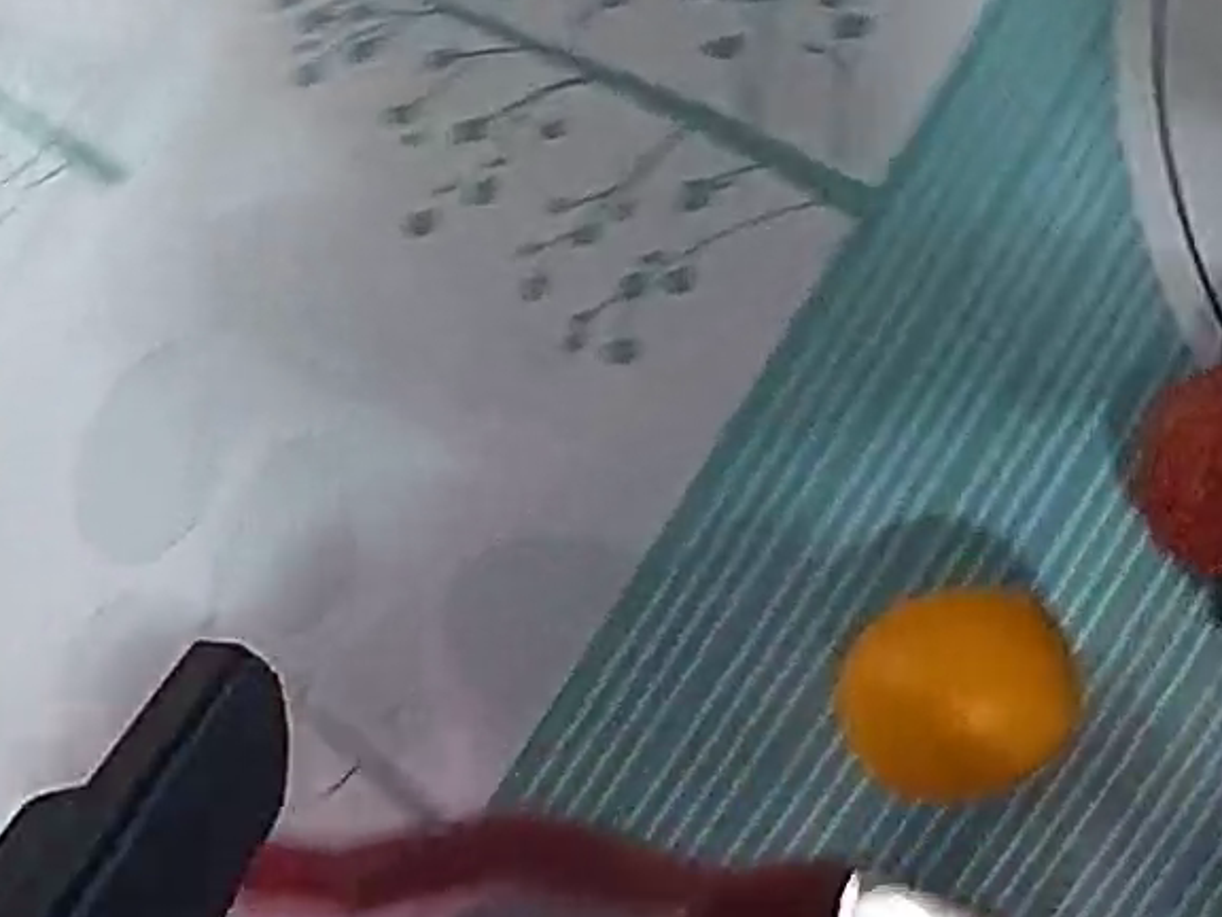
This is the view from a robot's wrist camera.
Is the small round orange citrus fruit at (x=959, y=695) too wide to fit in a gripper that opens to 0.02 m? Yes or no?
Yes.
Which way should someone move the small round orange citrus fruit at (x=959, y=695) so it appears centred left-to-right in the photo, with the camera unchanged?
Left.
